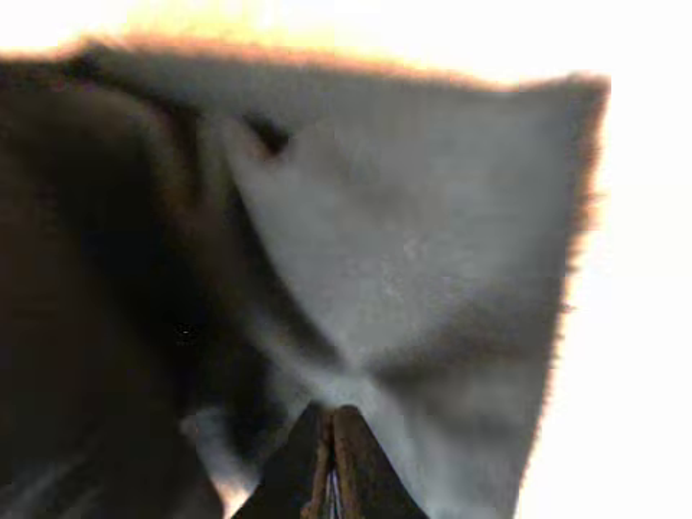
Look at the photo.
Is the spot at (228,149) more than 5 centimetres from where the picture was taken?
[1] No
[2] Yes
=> [2] Yes
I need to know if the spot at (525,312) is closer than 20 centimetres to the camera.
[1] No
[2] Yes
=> [2] Yes
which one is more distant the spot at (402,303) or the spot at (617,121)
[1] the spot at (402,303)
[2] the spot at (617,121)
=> [1] the spot at (402,303)
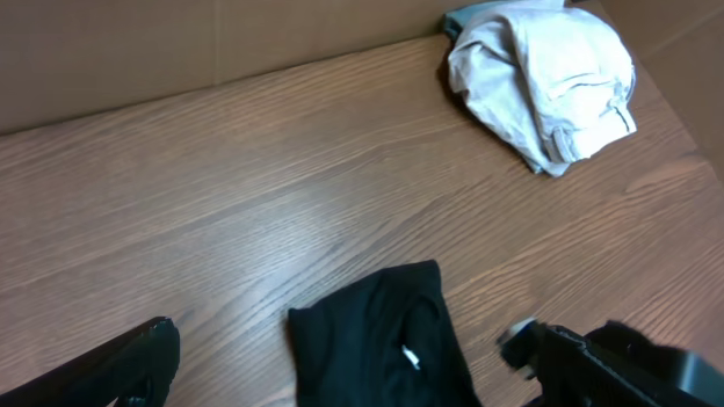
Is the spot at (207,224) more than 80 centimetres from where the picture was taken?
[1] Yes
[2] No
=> [2] No
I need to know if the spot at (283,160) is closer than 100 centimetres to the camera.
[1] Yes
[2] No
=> [1] Yes
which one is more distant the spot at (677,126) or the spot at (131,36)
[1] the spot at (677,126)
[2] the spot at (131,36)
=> [1] the spot at (677,126)
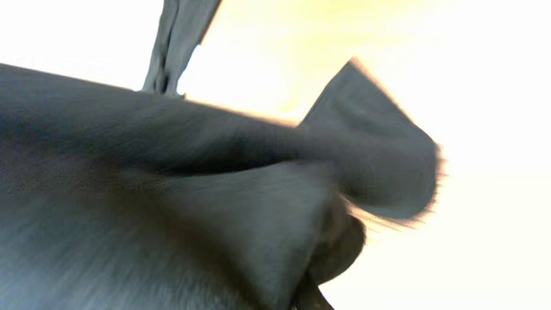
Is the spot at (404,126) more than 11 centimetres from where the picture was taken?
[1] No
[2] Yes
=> [2] Yes
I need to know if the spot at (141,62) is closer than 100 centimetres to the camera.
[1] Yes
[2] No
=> [1] Yes
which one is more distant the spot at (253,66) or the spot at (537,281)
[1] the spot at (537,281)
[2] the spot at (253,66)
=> [2] the spot at (253,66)
